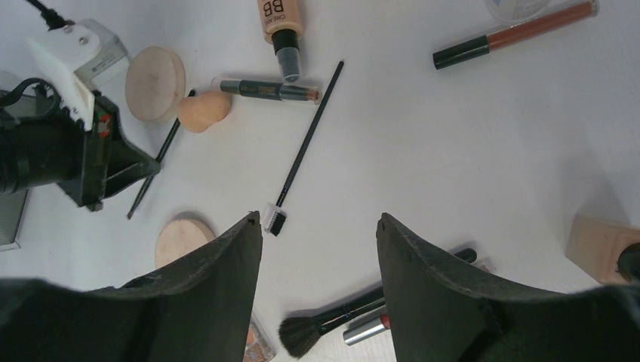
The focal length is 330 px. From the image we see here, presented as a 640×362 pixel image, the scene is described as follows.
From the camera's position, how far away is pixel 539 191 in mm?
231

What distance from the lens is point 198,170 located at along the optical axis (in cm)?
36.3

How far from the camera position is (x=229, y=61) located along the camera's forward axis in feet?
1.134

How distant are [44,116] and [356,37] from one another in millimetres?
266

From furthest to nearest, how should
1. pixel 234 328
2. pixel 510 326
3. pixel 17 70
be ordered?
pixel 17 70 → pixel 234 328 → pixel 510 326

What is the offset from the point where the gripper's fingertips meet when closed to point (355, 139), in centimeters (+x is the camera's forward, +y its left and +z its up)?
(13.8, -3.1, 5.3)

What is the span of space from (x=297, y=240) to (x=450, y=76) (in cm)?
19.5

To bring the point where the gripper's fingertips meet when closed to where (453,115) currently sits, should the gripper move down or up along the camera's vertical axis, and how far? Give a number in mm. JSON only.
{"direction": "up", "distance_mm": 69}

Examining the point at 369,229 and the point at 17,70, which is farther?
the point at 17,70

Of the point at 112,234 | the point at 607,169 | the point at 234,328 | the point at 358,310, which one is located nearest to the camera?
the point at 234,328

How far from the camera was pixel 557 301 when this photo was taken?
4.1 cm

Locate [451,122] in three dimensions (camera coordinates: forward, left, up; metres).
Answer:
(0.255, -0.101, 0.046)

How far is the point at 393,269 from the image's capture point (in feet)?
0.382

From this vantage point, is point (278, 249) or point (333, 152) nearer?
point (333, 152)

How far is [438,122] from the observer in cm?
25.9

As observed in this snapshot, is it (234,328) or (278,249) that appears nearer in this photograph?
(234,328)

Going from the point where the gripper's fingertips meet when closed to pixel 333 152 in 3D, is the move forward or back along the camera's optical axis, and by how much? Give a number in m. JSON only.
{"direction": "forward", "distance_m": 0.147}

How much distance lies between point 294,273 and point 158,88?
0.855ft

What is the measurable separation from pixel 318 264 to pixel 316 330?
0.058 meters

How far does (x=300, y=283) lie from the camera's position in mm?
310

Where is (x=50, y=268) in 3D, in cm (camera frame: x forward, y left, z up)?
(48.3, 40.8, -13.1)

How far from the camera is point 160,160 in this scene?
1.251 feet

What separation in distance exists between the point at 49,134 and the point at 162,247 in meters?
0.165

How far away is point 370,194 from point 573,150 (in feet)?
0.489

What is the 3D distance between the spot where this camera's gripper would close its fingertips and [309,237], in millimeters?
161

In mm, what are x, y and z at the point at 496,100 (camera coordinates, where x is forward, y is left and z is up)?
(242, -131, 60)

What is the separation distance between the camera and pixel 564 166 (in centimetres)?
22.5
